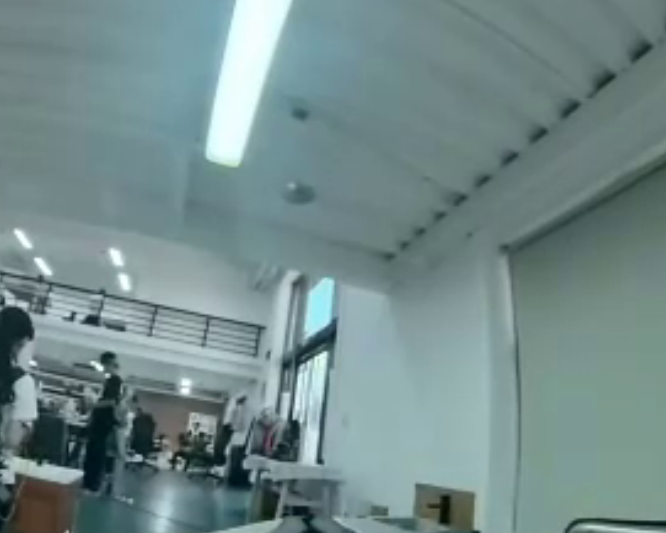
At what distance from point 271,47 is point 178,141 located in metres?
1.065

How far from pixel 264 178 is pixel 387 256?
1.376 metres

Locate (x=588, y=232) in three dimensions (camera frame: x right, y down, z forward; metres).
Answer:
(1.457, -0.238, 1.967)

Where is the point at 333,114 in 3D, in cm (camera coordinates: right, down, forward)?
(0.8, -84.5, 204.7)

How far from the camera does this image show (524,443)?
1.885 metres

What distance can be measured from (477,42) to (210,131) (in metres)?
1.298

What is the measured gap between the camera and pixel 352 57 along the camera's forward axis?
172.9 centimetres

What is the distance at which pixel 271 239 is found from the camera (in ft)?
9.968

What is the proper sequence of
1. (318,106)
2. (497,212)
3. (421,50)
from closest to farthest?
(421,50) < (318,106) < (497,212)

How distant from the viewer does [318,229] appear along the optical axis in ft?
10.151

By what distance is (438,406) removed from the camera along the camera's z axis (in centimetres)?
235.4

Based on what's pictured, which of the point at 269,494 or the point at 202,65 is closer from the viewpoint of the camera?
the point at 202,65

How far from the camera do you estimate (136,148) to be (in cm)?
228.0

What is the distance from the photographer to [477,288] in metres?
2.376

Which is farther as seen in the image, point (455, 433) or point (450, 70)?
point (455, 433)

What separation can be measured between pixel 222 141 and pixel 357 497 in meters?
2.915

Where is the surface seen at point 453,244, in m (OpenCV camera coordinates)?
(0.876, -0.173, 2.711)

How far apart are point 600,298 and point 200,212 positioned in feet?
9.035

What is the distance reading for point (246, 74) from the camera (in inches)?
57.00

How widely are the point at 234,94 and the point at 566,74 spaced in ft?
5.128

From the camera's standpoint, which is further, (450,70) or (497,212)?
(497,212)

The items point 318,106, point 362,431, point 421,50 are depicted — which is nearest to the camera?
point 421,50

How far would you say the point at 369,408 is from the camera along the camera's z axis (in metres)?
3.141
